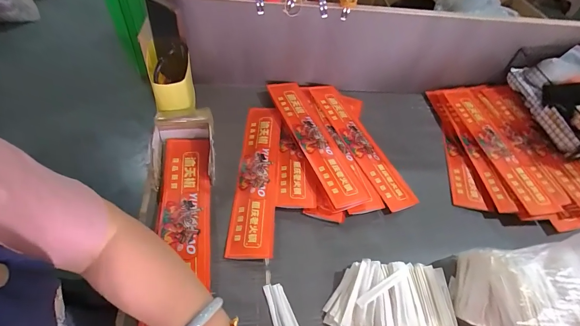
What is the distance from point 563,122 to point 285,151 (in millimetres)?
555

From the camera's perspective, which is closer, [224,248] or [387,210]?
[224,248]

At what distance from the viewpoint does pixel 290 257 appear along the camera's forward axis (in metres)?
0.498

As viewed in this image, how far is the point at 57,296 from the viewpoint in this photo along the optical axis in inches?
10.23

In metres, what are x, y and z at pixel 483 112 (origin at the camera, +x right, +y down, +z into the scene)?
(0.441, -0.115, 0.713)

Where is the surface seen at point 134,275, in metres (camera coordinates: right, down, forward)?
(-0.164, 0.119, 0.330)

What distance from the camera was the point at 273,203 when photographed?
1.790ft

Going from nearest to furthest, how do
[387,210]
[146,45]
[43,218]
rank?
1. [43,218]
2. [387,210]
3. [146,45]

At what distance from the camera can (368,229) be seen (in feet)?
1.801

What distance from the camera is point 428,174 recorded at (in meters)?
0.659

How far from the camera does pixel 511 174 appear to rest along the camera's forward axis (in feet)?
2.019

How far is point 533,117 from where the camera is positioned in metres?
0.692

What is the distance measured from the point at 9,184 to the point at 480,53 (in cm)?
83.2

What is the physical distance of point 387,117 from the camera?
75.8cm

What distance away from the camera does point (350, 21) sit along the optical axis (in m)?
0.633

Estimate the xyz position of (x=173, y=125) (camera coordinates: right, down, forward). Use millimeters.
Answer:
(-212, -68, 572)

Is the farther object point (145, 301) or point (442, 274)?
point (442, 274)

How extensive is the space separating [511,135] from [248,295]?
63.3 cm

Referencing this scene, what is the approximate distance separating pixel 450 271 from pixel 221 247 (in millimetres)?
373

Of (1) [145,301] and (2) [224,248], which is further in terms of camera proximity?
(2) [224,248]

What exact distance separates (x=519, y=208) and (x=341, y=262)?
35.2 centimetres

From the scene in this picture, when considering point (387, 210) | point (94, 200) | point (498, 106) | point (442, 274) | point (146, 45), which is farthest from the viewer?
point (498, 106)

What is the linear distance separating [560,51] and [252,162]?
2.445ft
